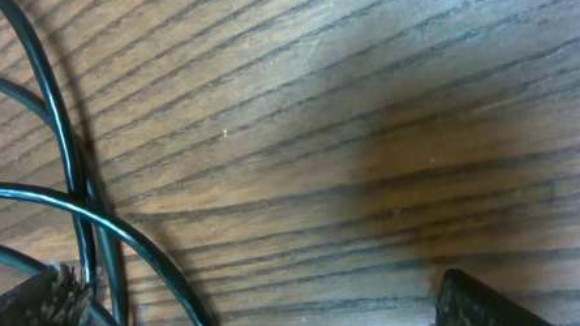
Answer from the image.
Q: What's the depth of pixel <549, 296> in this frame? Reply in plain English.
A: From where the picture was taken, pixel <549, 296> is about 10.2 centimeters away.
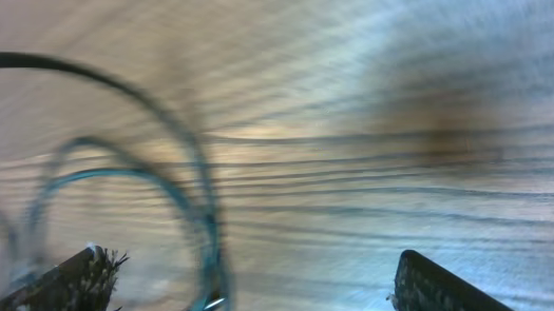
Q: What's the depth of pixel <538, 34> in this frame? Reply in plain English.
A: From where the picture was taken, pixel <538, 34> is about 10.7 centimeters away.
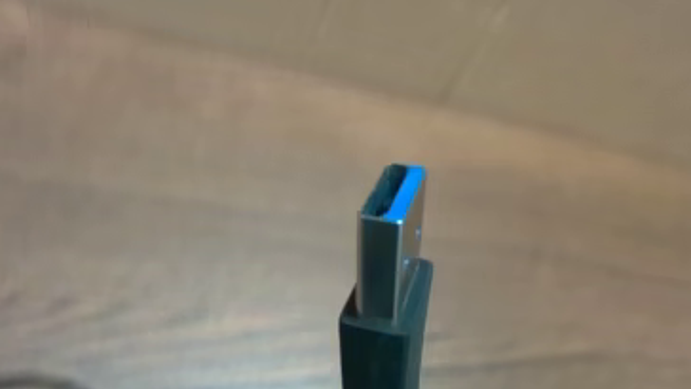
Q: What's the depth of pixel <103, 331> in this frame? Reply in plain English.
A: From where the picture was taken, pixel <103, 331> is about 40.3 centimeters away.
